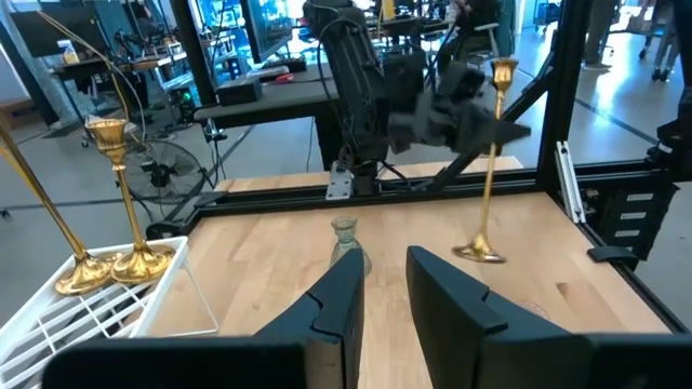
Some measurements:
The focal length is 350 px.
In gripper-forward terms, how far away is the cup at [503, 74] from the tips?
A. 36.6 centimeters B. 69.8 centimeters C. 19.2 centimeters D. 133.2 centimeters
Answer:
A. 36.6 centimeters
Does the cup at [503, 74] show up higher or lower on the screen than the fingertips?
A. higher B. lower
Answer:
A. higher
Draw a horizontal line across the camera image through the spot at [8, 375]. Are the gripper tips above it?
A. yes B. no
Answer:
A. yes
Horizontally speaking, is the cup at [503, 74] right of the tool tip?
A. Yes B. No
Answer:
A. Yes
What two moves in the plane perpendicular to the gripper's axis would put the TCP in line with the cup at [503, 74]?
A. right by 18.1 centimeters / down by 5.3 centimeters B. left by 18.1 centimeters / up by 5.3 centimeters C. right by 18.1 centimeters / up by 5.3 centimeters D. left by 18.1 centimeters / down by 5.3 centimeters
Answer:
C. right by 18.1 centimeters / up by 5.3 centimeters
